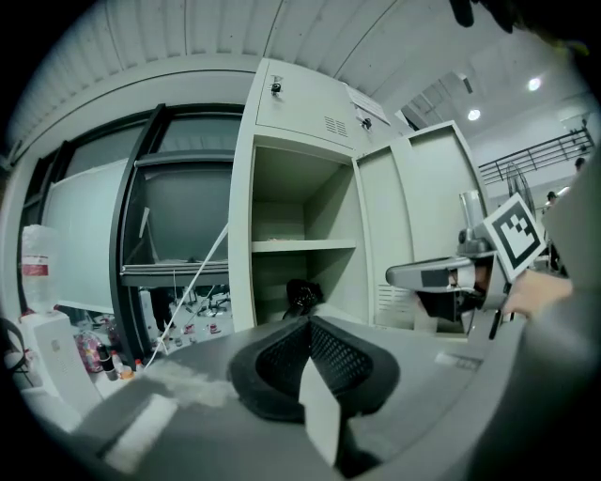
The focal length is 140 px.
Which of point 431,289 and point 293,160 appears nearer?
point 431,289

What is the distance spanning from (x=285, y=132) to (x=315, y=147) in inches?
3.01

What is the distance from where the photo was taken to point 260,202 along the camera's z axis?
60.8 cm

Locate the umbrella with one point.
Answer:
(300, 294)

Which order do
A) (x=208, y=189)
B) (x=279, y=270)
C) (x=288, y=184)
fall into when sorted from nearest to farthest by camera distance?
1. (x=288, y=184)
2. (x=279, y=270)
3. (x=208, y=189)

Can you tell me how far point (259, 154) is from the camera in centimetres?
29.3

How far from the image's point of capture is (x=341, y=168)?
377mm

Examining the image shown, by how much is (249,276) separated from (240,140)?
0.804 ft

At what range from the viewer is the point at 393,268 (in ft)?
0.540

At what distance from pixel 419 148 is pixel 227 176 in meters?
1.014

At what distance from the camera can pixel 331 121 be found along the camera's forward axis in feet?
1.039

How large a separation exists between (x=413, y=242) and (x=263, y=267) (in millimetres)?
529

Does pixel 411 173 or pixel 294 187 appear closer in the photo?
pixel 411 173

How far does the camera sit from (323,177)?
1.363 ft

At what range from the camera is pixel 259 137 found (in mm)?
241

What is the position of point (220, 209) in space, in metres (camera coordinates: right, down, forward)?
(-0.526, -0.210, 0.820)

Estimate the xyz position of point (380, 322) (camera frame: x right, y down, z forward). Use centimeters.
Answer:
(17.5, 18.2, 26.9)

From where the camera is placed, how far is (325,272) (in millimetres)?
498
